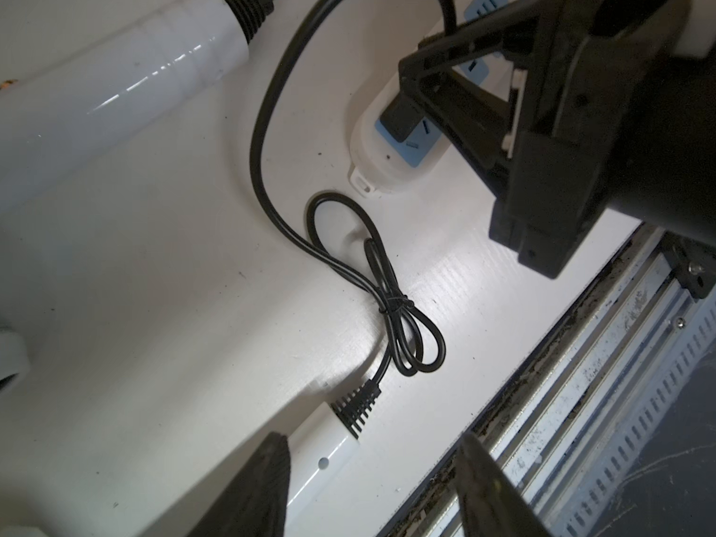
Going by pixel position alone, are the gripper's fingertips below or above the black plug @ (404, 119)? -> Below.
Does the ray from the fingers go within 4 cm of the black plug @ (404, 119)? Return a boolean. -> False
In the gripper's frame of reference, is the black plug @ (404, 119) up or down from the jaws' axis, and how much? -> Up by 7.8 cm.
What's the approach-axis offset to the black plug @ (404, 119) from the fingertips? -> About 13.7 cm.
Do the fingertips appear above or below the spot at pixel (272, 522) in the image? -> Above.
